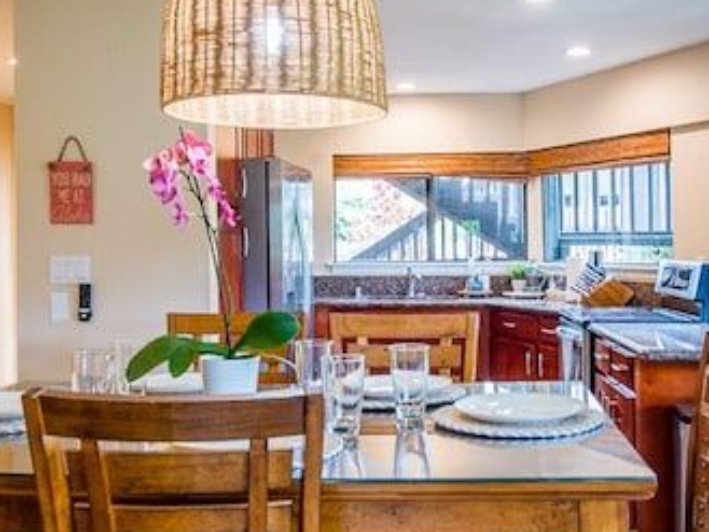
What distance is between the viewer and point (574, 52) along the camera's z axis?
5.29 m

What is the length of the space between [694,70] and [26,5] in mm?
3453

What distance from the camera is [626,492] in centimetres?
139

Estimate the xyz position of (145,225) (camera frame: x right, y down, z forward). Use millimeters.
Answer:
(-832, -163, 3576)

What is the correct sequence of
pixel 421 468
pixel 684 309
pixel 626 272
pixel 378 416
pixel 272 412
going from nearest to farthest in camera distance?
pixel 272 412, pixel 421 468, pixel 378 416, pixel 684 309, pixel 626 272

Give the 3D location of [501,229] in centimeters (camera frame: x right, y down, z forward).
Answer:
(102, -25, 664)

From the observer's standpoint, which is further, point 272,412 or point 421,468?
point 421,468

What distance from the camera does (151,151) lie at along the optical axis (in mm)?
3587

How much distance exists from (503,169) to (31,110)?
12.3 ft

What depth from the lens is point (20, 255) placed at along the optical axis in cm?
354

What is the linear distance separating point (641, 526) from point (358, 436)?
2.05m

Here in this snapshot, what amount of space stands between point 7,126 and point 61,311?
11.2 feet

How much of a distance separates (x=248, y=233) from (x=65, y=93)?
1.00m

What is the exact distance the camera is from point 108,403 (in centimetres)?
111

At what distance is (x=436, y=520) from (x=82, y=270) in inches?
98.9

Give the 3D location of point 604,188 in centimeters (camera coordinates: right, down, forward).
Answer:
(157, -48, 612)

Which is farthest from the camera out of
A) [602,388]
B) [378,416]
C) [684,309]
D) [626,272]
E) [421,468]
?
[626,272]

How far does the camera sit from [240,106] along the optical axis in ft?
6.90

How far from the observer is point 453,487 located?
1370mm

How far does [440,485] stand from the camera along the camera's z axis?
1.37m

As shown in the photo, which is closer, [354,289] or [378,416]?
[378,416]

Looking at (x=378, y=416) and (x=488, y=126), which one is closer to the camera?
(x=378, y=416)

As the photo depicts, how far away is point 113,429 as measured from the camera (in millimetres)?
1110
